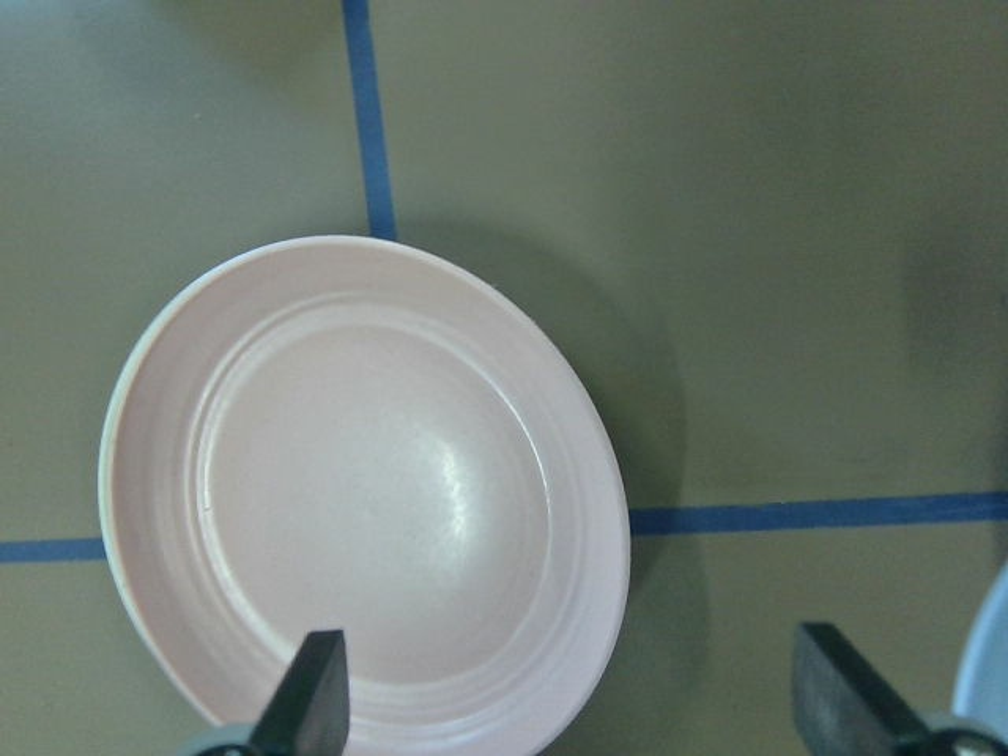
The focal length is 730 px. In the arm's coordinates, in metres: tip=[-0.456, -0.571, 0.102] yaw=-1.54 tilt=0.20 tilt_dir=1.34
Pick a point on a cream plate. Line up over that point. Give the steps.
Cream plate: at (352, 444)
Spot straight below the gripper: (598, 533)
Gap right in the picture ~ -0.096 m
Gap up in the picture ~ 0.028 m
Picture right, in the arm's axes = (cos(yaw), sin(yaw)) = (cos(-1.54), sin(-1.54)) = (0.031, -1.000)
Picture up, in the arm's axes = (-sin(yaw), cos(yaw)) = (1.000, 0.031)
Move = gap right * picture right + gap up * picture up = -0.096 * (0.031, -1.000) + 0.028 * (1.000, 0.031) = (0.025, 0.097) m
New position = tip + move = (-0.456, -0.571) + (0.025, 0.097) = (-0.431, -0.474) m
Length of the move = sqrt(0.025**2 + 0.097**2) = 0.100 m
Lined up before moving (within 0.02 m)? 0.100 >= 0.02, so no
